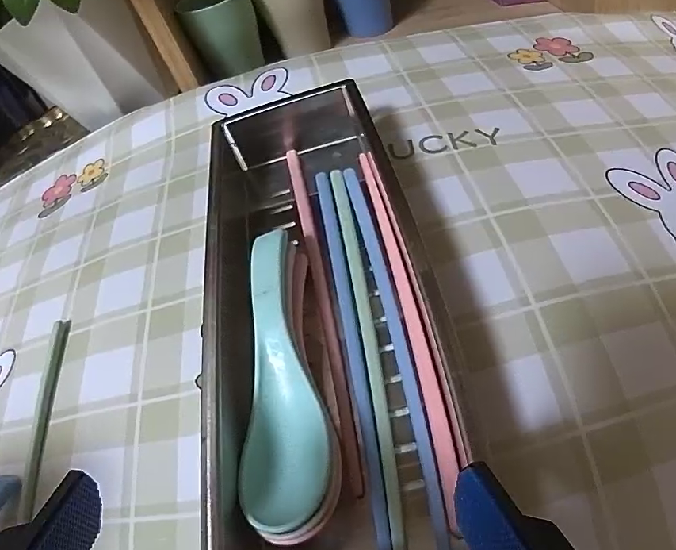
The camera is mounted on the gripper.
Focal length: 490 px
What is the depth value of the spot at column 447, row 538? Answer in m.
about 0.159 m
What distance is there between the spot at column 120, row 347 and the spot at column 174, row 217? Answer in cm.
about 10.4 cm
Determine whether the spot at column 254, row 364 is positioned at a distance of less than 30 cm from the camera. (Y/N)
Y
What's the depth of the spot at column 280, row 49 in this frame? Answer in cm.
about 48.6 cm
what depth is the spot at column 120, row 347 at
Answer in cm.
about 25.6 cm
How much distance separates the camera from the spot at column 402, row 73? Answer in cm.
about 37.7 cm
